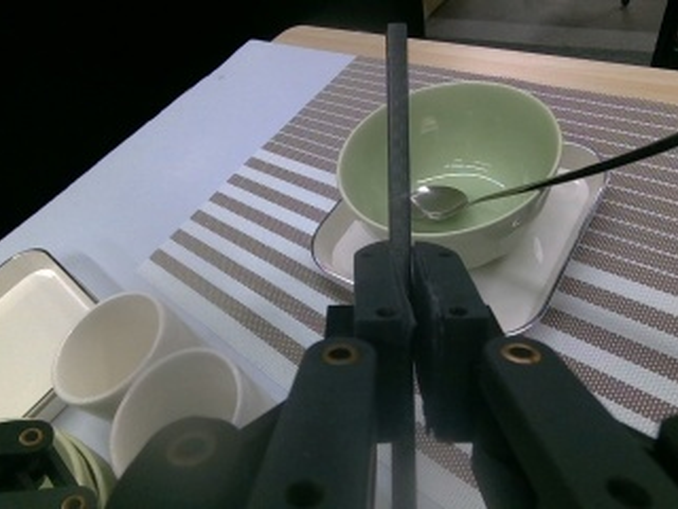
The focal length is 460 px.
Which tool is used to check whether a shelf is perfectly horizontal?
A spirit level
In terms of depth, which comes first from the camera: the green bowl at x=448, y=149 or the point at x=123, y=168? Answer in a sentence.
Comparing how far the green bowl at x=448, y=149 and the point at x=123, y=168 are from the camera, the nearer is the green bowl at x=448, y=149.
I'd like to know the distance between the green bowl at x=448, y=149 and the white square plate at x=547, y=285. Answer in a sentence.
The 3D distance between the green bowl at x=448, y=149 and the white square plate at x=547, y=285 comes to 4.3 inches.
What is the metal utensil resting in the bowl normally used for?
It is a spoon, normally used for eating or stirring food.
Which has the larger distance to the camera, the point at x=581, y=164 or the point at x=174, y=376? Answer in a sentence.
Of the point at x=581, y=164 and the point at x=174, y=376, the one with the larger depth is the point at x=581, y=164.
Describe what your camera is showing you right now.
My dark gripper is in front of a table set with a striped placemat, a green bowl holding a spoon on a white plate, and white cups and another white dish to the left.
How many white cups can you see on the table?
I can see two white cups.
How far into the scene is the white square plate at x=547, y=285, counting from the camera? Answer in a sentence.
The white square plate at x=547, y=285 is at a depth of 9.5 inches.
